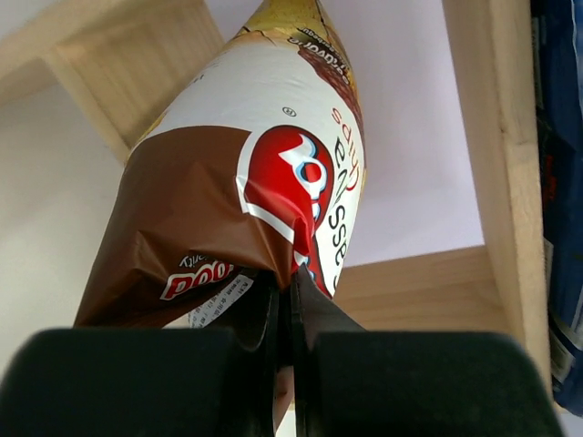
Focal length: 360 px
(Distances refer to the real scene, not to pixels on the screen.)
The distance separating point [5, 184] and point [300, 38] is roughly 13 inches.
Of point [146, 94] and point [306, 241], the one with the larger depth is point [146, 94].
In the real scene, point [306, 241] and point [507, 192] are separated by 5 inches, point to point.
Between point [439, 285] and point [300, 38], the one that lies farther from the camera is point [439, 285].
